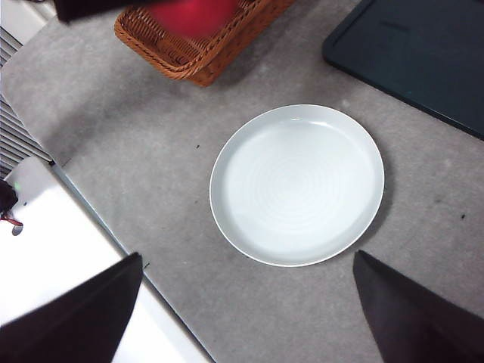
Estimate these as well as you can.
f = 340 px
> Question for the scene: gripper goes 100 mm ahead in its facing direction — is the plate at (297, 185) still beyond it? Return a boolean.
true
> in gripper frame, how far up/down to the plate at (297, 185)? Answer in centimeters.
You'd move 6.8 cm down.
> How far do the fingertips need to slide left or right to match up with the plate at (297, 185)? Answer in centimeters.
Looks like 5.4 cm right.
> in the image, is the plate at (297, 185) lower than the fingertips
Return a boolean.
False.
